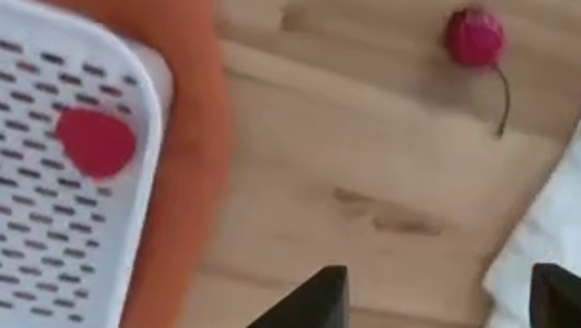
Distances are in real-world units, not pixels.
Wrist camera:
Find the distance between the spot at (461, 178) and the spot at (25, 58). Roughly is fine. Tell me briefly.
My estimate is 173 millimeters.

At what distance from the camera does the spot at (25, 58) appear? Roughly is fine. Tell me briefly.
I'd estimate 240 millimeters.

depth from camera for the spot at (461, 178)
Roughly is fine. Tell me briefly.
Its depth is about 254 millimeters.

